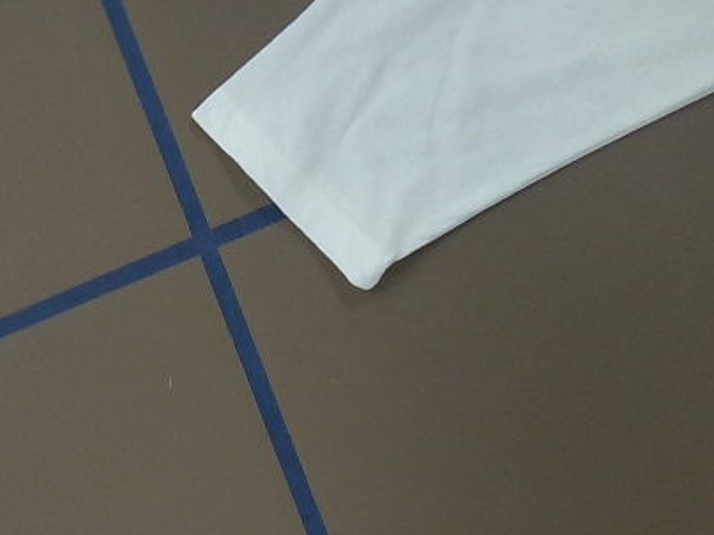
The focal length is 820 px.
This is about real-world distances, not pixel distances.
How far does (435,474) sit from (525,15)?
232 mm

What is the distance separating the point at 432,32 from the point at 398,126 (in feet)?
0.164

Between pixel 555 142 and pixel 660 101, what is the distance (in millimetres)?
53

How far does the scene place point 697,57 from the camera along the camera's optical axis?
411 mm

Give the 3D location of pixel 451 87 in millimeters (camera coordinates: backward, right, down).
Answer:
(-416, 47, -90)

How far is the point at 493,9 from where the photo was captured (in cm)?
41.9

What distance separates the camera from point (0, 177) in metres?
0.426

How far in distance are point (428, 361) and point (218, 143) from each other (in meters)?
0.153

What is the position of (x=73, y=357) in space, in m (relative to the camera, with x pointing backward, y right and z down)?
(-0.416, -0.146, 0.046)

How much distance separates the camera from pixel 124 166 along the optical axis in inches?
16.66

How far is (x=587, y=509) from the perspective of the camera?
39.8 cm

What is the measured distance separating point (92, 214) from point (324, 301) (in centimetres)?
12.9

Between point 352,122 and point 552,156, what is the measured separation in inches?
3.93

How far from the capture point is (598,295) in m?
0.406

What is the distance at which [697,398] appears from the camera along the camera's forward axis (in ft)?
1.311

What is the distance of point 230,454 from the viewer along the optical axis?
1.338ft

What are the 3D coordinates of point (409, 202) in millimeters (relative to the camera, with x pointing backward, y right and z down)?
(-412, 26, -32)

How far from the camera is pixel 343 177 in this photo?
41.5 centimetres
